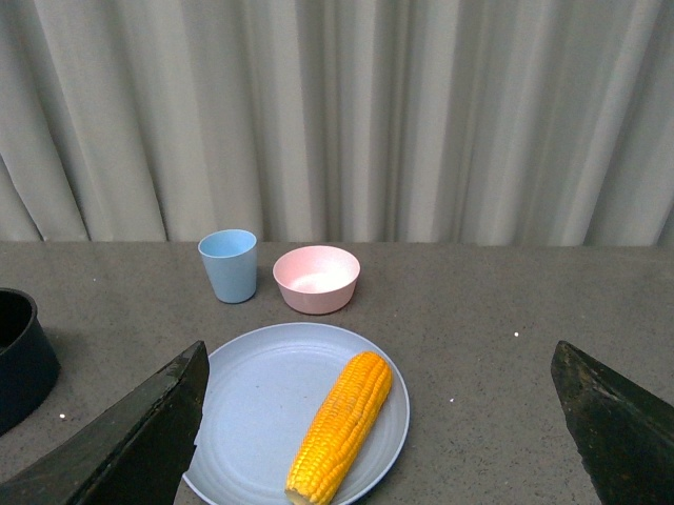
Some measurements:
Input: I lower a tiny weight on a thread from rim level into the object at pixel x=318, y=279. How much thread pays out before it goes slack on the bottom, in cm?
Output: approximately 4.1 cm
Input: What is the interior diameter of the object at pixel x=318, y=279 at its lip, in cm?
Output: approximately 11.6 cm
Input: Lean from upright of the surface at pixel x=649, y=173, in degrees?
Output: approximately 4 deg
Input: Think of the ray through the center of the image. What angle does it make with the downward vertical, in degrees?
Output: approximately 60 deg
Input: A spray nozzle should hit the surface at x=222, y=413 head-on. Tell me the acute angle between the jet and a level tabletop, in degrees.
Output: approximately 86 deg
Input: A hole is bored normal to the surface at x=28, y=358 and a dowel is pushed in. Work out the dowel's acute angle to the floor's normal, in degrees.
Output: approximately 86 deg
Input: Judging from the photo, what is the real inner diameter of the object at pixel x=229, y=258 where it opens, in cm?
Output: approximately 7.4 cm
